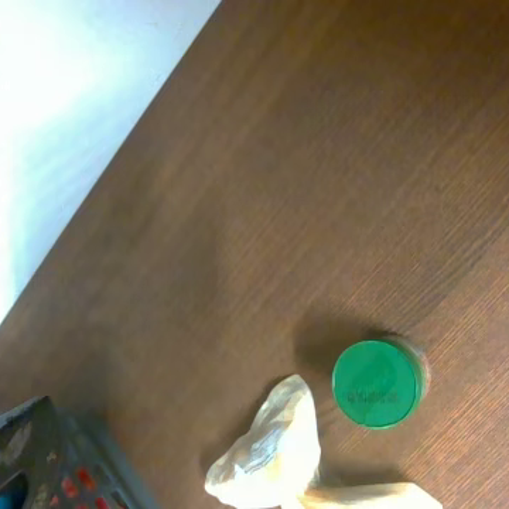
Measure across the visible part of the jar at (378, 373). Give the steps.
Physical size ~ 6.6 cm
Edges: (373, 338), (386, 427)
Size in the image = sqrt((386 - 373)**2 + (427 - 338)**2) = 90 px
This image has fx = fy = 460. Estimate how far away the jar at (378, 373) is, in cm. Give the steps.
Depth = focal length * physical size / size in the image = 460 * 6.6 / 90 = 33.7 cm
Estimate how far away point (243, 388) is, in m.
0.477
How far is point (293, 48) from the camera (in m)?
0.506
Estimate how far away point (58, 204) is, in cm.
57.5
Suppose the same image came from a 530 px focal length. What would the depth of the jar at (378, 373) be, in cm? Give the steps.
Depth = focal length * physical size / size in the image = 530 * 6.6 / 90 = 38.9 cm
